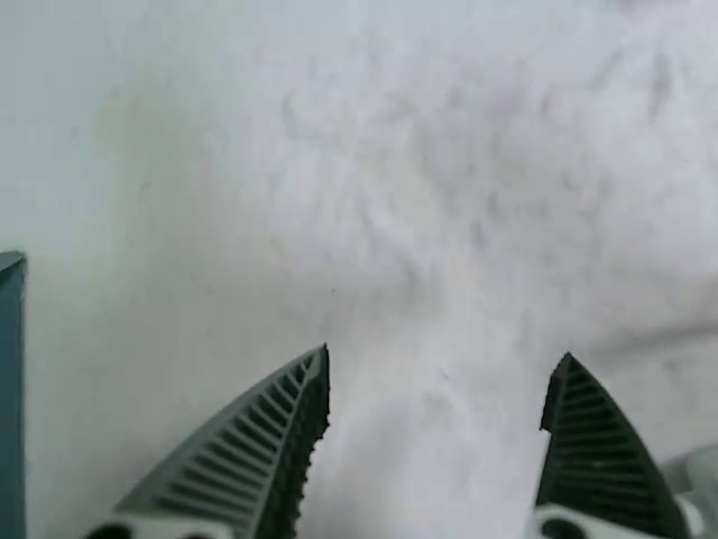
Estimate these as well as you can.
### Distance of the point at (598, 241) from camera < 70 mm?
nope

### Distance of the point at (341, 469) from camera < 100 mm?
nope

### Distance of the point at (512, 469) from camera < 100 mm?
nope

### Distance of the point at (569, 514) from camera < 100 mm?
yep

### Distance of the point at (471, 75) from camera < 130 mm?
nope

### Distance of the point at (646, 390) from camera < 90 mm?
nope

